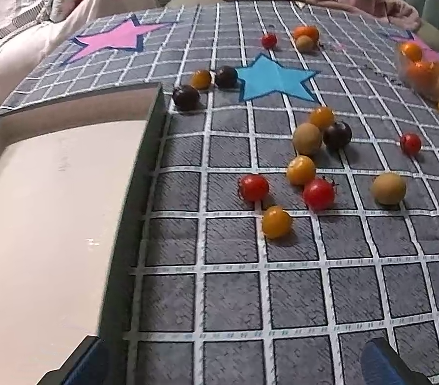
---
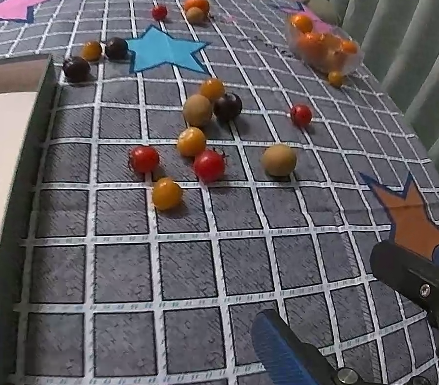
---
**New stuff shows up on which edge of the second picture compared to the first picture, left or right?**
Right

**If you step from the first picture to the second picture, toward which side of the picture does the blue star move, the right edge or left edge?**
Left edge

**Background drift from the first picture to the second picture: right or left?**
Left

